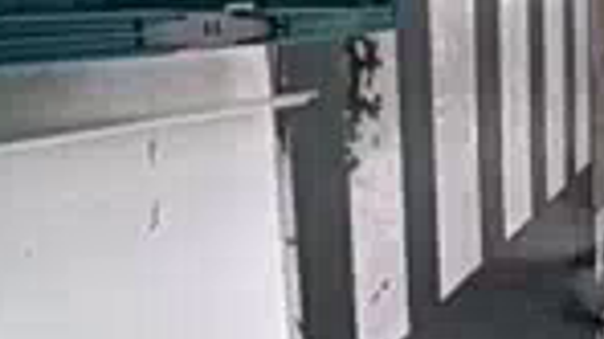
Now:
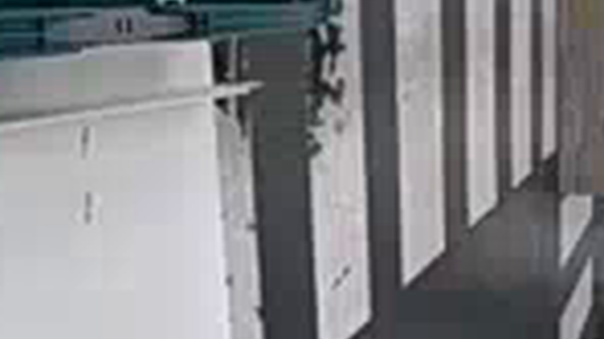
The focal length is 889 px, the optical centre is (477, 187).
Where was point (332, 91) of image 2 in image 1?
[369, 107]
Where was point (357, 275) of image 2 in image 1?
[395, 290]
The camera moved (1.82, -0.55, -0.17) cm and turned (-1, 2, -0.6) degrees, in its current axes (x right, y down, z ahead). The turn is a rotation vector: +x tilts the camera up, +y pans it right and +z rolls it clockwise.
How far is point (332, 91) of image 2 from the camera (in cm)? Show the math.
In image 1: (369, 107)
Lens distortion: small
Corrected for the turn = (369, 107) rotated by (1, -2, 0.6) degrees = (338, 90)
Disparity in x = 338 - 332 = 6 px, too small to triangulate
Estimated depth ≈ 263.7 cm
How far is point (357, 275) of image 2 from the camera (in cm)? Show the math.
In image 1: (395, 290)
Lens distortion: small
Corrected for the turn = (395, 290) rotated by (1, -2, 0.6) degrees = (363, 274)
Disparity in x = 363 - 357 = 6 px, too small to triangulate
Estimated depth ≈ 288.9 cm
